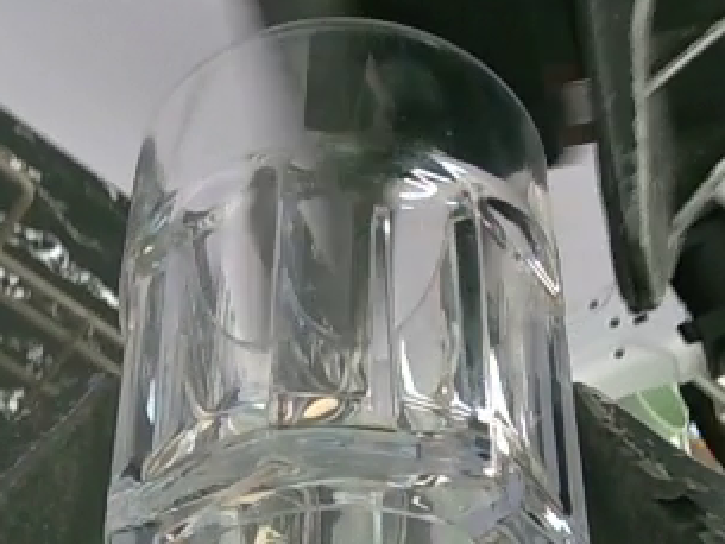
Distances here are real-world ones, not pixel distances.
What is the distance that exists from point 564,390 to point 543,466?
0.02 m

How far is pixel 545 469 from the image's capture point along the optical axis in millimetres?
116

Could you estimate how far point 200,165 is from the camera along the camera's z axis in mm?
153

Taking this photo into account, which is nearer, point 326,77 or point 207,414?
point 207,414

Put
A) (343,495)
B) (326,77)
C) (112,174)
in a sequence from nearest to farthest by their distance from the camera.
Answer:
(343,495) → (326,77) → (112,174)

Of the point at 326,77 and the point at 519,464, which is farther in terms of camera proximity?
the point at 326,77

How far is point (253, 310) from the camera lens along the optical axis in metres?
0.12

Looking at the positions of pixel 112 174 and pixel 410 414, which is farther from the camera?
pixel 112 174

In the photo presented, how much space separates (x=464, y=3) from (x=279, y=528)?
0.406 feet

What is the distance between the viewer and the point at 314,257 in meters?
0.13

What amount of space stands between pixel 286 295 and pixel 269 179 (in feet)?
0.08

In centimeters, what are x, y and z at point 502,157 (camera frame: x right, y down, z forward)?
(2.4, -1.9, 15.6)

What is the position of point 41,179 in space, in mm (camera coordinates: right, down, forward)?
(-259, -75, 746)

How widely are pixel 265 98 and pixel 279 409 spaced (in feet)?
0.22

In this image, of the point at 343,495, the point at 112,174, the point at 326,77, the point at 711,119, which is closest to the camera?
the point at 343,495

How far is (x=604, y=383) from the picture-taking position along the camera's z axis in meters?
0.52

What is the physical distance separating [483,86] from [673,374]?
384 mm

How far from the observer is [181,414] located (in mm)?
115

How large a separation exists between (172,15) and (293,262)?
68.6cm

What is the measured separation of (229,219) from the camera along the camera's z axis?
0.452 ft

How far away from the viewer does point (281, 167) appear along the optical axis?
0.470ft

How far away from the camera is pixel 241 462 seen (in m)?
0.11

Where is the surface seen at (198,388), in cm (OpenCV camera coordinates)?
(-2.1, 1.5, 11.6)
